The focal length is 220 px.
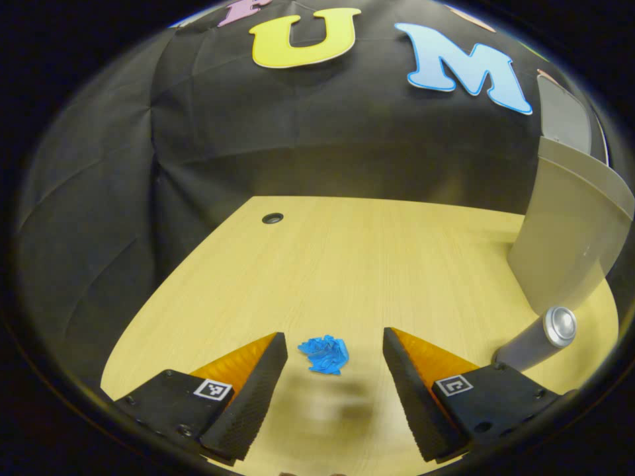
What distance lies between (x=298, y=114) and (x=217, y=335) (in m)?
0.58

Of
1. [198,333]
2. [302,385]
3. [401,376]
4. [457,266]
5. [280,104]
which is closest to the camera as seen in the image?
[401,376]

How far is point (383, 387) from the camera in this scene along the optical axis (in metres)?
0.18

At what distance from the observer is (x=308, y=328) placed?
267 mm

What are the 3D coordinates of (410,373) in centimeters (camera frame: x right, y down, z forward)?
(4.7, 8.0, 8.0)

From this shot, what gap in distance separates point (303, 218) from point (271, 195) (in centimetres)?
20.2

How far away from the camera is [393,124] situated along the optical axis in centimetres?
40.8

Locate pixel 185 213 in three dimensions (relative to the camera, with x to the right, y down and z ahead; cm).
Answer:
(-57.1, -12.1, 78.1)

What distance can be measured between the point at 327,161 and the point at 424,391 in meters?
0.57

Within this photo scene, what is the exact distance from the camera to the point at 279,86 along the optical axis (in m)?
0.42

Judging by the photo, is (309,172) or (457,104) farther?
(309,172)

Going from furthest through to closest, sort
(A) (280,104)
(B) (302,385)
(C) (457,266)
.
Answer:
1. (A) (280,104)
2. (C) (457,266)
3. (B) (302,385)

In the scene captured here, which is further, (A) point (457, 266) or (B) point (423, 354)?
(A) point (457, 266)

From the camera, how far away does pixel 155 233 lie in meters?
0.70

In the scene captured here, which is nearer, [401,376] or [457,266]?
[401,376]

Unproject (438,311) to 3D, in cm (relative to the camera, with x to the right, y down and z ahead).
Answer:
(17.8, 12.3, 26.0)

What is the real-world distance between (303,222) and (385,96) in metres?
0.41

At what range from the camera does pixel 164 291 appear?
13.54 inches

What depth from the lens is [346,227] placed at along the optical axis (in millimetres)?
472

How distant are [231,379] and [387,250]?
14.37 inches

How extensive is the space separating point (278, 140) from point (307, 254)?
0.38m

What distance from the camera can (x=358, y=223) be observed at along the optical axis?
48.1 centimetres

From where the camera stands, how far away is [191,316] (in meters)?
0.29
